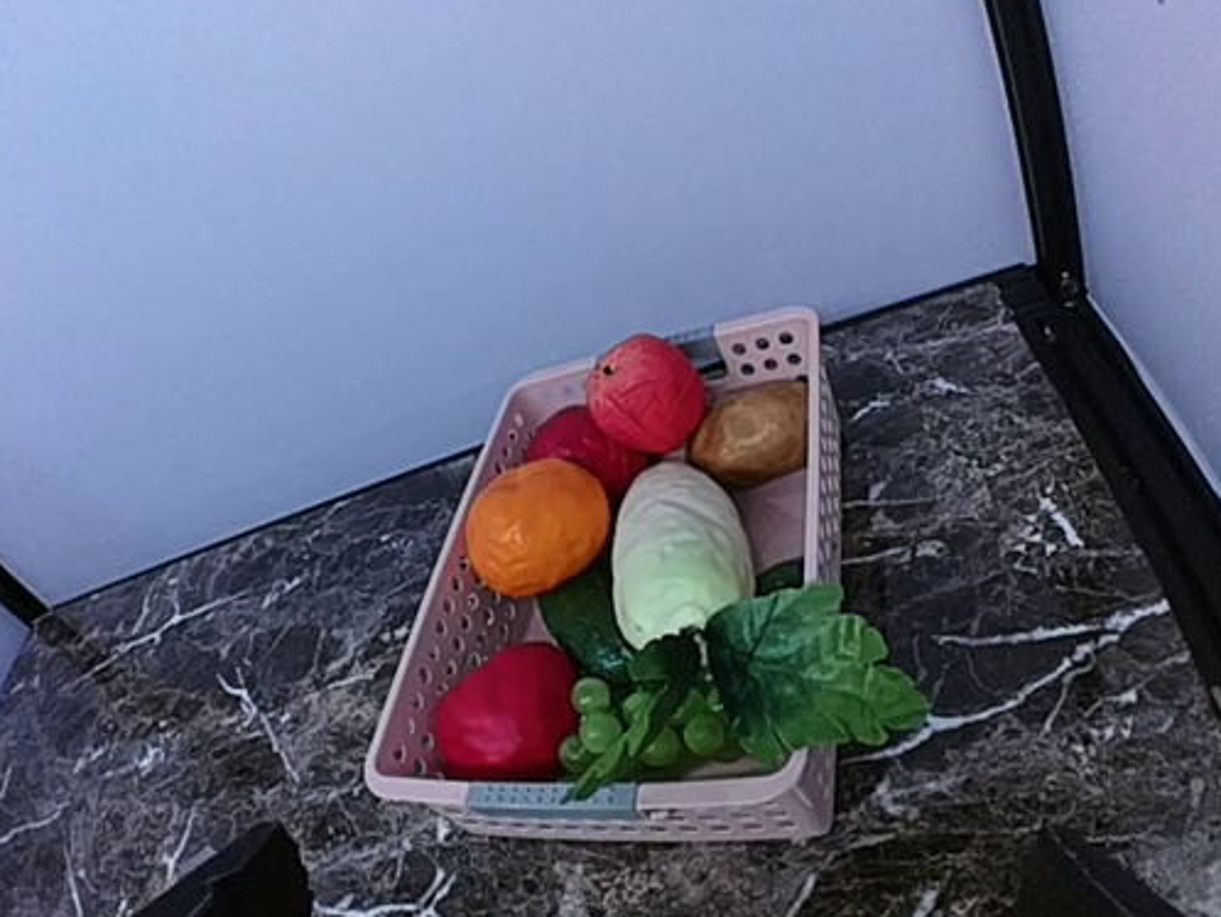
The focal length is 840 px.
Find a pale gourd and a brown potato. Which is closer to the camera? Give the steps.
Pale gourd: at (677, 555), depth ≈ 35.0 cm
Brown potato: at (751, 430), depth ≈ 46.1 cm
Compare the depths: 35.0 < 46.1
Answer: pale gourd
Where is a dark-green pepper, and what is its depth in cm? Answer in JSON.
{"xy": [589, 628], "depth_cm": 40.2}
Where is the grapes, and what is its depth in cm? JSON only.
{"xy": [638, 729], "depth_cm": 29.0}
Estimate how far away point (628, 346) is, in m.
0.467
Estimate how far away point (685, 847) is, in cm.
36.1
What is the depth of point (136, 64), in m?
0.473
